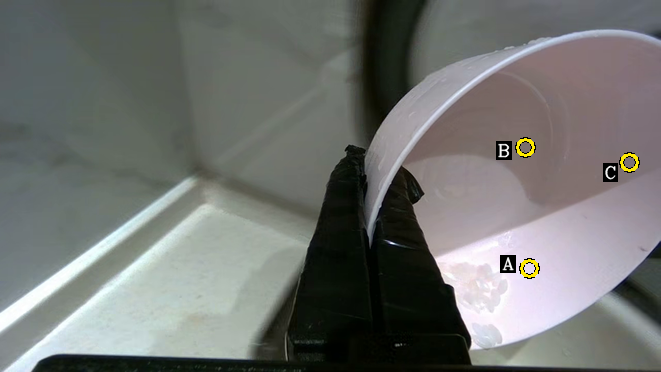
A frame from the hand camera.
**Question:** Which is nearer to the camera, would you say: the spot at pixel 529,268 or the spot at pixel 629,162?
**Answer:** The spot at pixel 629,162.

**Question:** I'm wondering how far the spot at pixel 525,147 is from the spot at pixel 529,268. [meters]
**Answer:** About 0.06 metres.

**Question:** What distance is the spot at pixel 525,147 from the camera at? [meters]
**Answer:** About 0.16 metres.

